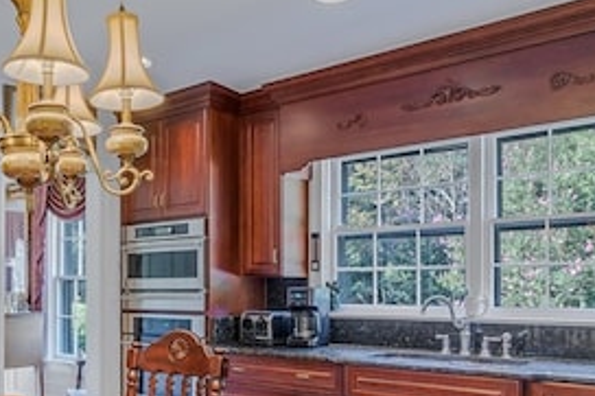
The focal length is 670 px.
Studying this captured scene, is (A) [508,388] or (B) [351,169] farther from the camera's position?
(B) [351,169]

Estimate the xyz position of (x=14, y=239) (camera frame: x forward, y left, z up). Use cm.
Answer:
(607, 272, -39)

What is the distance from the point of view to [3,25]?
3384mm

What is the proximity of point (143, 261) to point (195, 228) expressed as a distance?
493mm

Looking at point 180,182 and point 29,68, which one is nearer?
point 29,68

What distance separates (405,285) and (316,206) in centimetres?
78

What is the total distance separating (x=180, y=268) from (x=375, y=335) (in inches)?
50.7

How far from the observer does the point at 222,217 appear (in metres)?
4.28

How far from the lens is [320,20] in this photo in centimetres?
363

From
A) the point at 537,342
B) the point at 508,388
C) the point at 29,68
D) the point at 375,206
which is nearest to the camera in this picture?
the point at 29,68

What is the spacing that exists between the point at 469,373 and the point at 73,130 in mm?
2251

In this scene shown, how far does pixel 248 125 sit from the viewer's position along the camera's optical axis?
4.46 m

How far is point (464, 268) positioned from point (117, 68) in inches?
107

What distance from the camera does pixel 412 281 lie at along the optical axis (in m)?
4.20

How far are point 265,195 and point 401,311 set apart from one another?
1.10 meters

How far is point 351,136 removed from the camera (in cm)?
397

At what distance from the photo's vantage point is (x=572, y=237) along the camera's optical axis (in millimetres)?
3793

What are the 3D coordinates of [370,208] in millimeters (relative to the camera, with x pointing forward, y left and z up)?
(4433, -442, -88)

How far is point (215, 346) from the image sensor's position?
402 centimetres

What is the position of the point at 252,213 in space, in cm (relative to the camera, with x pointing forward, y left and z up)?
(435, 31, -11)

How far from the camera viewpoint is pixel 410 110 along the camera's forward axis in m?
3.79

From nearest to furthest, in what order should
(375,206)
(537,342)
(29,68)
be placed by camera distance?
(29,68), (537,342), (375,206)

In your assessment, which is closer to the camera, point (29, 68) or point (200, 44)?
point (29, 68)
